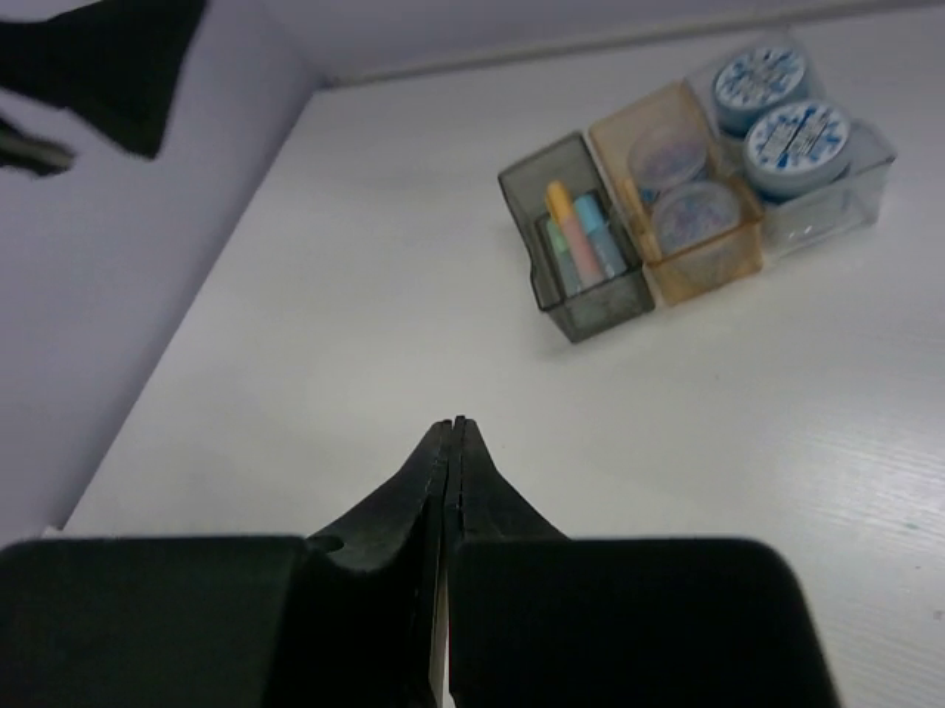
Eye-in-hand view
<question>What's the sideways correction so the jaws line up with the green highlighter?
A. 78 millimeters right
B. 78 millimeters left</question>
<answer>A</answer>
<question>How far ahead of your fingertips is the green highlighter, counting only the way the gripper faces?
A. 153 millimeters
B. 314 millimeters</question>
<answer>B</answer>
